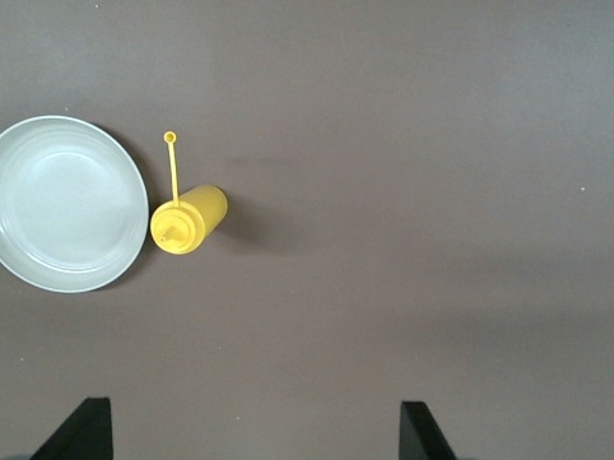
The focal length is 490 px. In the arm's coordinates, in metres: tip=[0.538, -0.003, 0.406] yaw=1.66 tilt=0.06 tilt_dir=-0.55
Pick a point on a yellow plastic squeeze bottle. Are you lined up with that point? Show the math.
Yellow plastic squeeze bottle: at (182, 221)
Where the gripper would land: (292, 226)
Gap right in the image ≈ -0.087 m
Gap up in the image ≈ 0.029 m
Image right, in the arm's axes = (cos(yaw), sin(yaw)) = (cos(1.66), sin(1.66)) = (-0.089, 0.996)
Image up, in the arm's axes = (-sin(yaw), cos(yaw)) = (-0.996, -0.089)
Move = gap right × image right + gap up × image up = -0.087 × (-0.089, 0.996) + 0.029 × (-0.996, -0.089) = (-0.021, -0.089) m
Target = tip + move = (0.538, -0.003) + (-0.021, -0.089) = (0.517, -0.092) m
Distance to move = √((-0.021)² + (-0.089)²) = 0.091 m
Lined up (within 0.02 m)? 0.091 ≥ 0.02, so no
